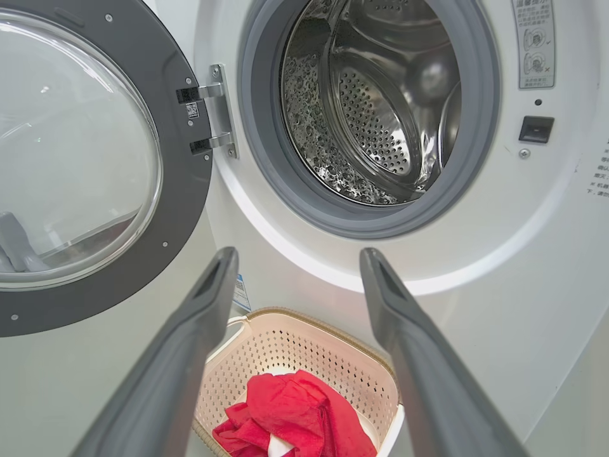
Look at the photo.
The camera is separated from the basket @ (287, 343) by 0.549 metres.
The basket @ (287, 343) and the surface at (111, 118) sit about 0.429 metres from each other.
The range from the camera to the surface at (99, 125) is 0.332 metres.
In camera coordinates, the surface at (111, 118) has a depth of 0.339 metres.
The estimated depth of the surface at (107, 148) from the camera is 0.344 metres.
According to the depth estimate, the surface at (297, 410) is 0.374 metres from the camera.
